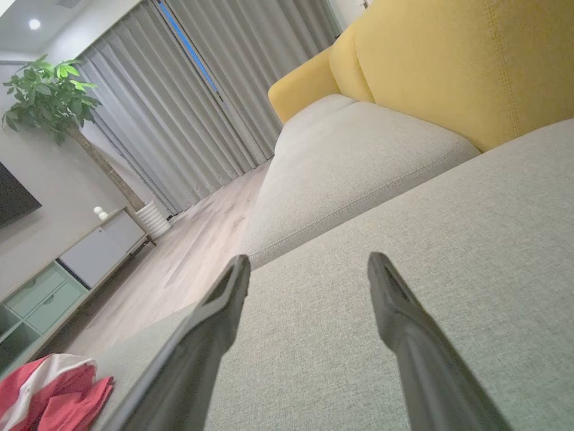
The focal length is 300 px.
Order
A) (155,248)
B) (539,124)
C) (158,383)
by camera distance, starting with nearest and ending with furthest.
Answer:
(158,383), (539,124), (155,248)

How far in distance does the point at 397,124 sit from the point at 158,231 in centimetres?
301.9

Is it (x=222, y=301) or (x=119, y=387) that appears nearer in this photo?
(x=222, y=301)

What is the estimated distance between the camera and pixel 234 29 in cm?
322.2

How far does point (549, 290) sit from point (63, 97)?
3.665 meters

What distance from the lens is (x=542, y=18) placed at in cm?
40.0

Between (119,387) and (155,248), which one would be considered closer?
(119,387)

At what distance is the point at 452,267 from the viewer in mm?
241

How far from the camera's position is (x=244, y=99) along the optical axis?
347.6 centimetres

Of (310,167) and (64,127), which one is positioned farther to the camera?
(64,127)

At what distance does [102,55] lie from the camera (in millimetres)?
3400

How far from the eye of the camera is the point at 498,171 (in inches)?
13.37

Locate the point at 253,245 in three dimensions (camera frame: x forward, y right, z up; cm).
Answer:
(66.0, -7.3, -6.7)

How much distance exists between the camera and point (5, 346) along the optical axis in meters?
1.774

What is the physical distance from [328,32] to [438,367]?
12.052 feet

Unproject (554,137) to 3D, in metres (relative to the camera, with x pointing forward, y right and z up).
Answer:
(0.347, 0.332, 0.098)

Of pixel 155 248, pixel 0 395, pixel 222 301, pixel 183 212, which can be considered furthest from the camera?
pixel 183 212

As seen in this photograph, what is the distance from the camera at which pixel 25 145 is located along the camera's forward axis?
272.7 cm

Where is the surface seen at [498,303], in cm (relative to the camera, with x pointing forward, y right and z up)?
(19.4, 15.0, -6.2)

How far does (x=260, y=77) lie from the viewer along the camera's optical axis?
3377 millimetres

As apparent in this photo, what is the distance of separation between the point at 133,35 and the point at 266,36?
1411 mm

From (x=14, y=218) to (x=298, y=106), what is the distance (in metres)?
2.385

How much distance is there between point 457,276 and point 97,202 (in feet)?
11.647
